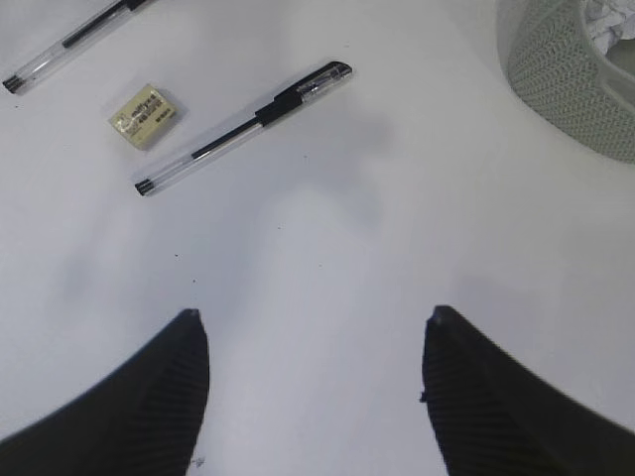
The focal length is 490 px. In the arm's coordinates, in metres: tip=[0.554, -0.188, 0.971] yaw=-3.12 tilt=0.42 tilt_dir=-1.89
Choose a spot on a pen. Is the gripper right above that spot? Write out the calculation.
Pen: at (320, 81)
Going straight down, the gripper lands at: (265, 252)
Offset right in the picture ≈ 0.035 m
Offset up in the picture ≈ 0.106 m
Picture right, in the arm's axes = (cos(yaw), sin(yaw)) = (cos(-3.12), sin(-3.12)) = (-1.000, -0.022)
Picture up, in the arm's axes = (-sin(yaw), cos(yaw)) = (0.022, -1.000)
Move = offset right · picture right + offset up · picture up = 0.035 · (-1.000, -0.022) + 0.106 · (0.022, -1.000) = (-0.033, -0.107) m
Target = tip + move = (0.554, -0.188) + (-0.033, -0.107) = (0.521, -0.295) m
Distance to move = √((-0.033)² + (-0.107)²) = 0.112 m
Lined up (within 0.02 m)? 0.112 ≥ 0.02, so no
